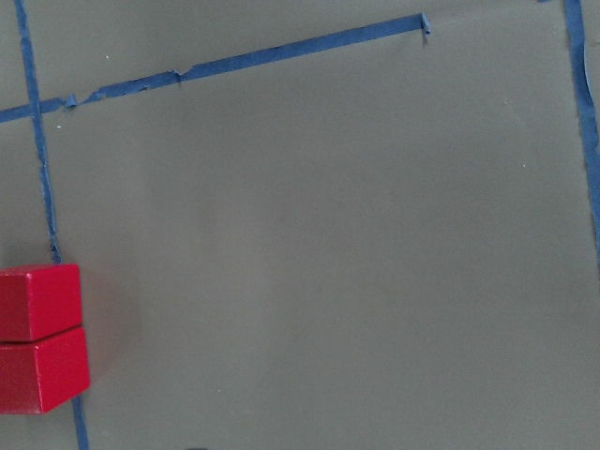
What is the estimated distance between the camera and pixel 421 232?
29.6 centimetres

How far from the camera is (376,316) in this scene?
30.4cm

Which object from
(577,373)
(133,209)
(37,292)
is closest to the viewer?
(577,373)

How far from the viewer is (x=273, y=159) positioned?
31.5 cm

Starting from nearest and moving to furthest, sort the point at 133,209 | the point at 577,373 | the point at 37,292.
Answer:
the point at 577,373 → the point at 37,292 → the point at 133,209

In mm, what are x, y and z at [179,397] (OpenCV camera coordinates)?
(-94, 135, 335)

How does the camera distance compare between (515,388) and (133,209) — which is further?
(133,209)

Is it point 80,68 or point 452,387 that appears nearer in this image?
point 452,387

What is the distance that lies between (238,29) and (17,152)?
8.24 inches

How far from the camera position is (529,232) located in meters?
0.283

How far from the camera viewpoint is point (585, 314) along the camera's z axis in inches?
10.95

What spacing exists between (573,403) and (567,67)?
0.714 ft

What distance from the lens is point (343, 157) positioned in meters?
0.305

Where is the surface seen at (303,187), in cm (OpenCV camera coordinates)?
(0.1, -2.6, 31.1)

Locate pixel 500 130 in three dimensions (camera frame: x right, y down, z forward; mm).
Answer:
(131, -61, 284)

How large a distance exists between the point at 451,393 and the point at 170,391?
8.22 inches

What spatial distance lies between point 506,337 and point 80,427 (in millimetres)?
336

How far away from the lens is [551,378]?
283 millimetres

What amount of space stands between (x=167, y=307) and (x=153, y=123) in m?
0.142

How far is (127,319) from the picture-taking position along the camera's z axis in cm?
34.2

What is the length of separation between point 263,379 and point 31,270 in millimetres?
183

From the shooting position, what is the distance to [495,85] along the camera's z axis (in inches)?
11.19

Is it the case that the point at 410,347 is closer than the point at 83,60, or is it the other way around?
the point at 410,347
